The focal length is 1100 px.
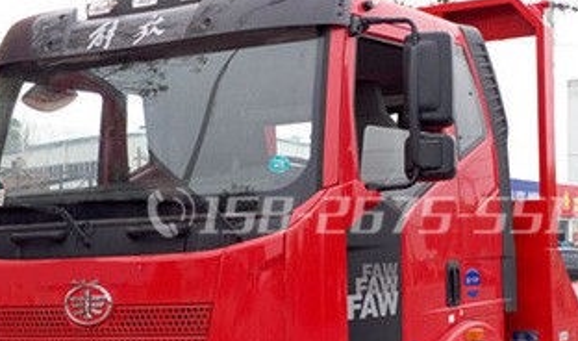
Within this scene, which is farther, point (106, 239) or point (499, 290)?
point (499, 290)

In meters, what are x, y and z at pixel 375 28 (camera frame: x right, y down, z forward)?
(0.38, -0.62, 4.77)

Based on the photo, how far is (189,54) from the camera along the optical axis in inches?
188

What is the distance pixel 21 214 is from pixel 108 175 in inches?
17.0

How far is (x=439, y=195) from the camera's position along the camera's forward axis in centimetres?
504

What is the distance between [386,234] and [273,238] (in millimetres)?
640

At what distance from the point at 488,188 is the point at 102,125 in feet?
6.37

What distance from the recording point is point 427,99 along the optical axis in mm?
4476

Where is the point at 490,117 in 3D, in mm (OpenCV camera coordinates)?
(1038, -273, 5613)

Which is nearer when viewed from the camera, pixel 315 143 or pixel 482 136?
pixel 315 143

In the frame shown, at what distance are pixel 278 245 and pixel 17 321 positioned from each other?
1265mm

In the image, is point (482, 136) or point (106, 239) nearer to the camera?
point (106, 239)

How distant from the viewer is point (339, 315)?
4.33 metres

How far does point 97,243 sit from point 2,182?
30.6 inches

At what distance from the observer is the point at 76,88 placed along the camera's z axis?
5048mm

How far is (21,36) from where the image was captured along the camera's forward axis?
5283mm

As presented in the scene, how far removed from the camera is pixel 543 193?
5.99 metres

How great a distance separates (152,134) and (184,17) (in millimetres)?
533

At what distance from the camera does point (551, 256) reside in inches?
230

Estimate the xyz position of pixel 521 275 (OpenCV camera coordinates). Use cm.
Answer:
(125, 56, 581)

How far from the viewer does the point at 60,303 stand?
4.55 metres
